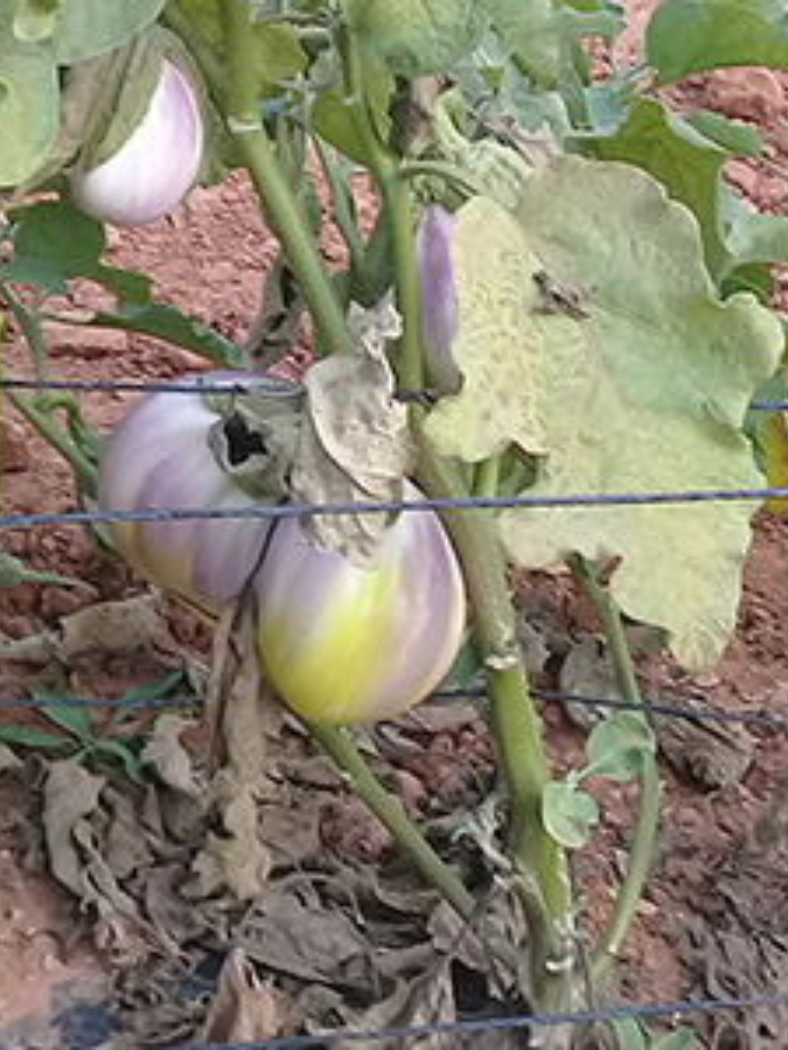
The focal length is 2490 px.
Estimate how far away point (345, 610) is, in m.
1.02
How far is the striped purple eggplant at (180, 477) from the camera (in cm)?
107.7
